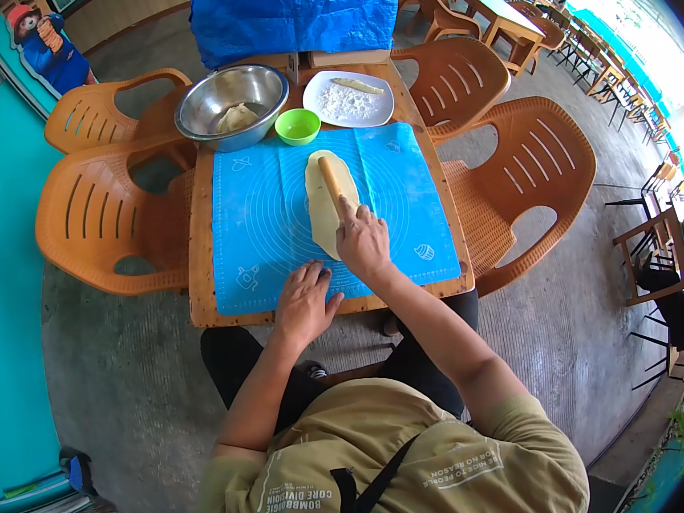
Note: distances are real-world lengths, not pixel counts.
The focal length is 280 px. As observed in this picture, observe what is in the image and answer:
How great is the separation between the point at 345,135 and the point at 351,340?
30.25 inches

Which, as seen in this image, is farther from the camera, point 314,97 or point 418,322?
point 314,97

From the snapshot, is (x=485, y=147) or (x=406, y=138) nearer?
(x=406, y=138)

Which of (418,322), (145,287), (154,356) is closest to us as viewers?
(418,322)

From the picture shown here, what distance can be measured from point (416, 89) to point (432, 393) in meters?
1.177

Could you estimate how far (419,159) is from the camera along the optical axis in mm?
606

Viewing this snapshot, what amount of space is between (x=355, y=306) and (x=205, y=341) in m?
0.395

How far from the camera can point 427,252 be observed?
54.2 centimetres

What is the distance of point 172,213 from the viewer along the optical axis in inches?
34.02

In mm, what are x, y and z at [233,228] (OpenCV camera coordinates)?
(-220, -58, 527)

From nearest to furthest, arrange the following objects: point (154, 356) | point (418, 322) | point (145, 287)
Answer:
point (418, 322) → point (145, 287) → point (154, 356)

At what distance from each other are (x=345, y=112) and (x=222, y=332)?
0.641 meters

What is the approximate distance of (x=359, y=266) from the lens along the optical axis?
1.447 ft

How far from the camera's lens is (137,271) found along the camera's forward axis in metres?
1.014

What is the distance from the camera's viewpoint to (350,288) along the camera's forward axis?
0.512 metres

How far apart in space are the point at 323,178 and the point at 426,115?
70.8 cm

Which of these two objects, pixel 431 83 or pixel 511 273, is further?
pixel 431 83

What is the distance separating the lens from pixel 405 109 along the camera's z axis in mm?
656

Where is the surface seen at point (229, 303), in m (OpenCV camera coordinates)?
(-0.214, 0.090, 0.486)

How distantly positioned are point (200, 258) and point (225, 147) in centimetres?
27.2

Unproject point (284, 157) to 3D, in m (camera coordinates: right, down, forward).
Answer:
(-0.126, -0.222, 0.579)

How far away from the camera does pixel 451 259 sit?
545mm

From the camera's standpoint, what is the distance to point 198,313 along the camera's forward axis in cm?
47.7
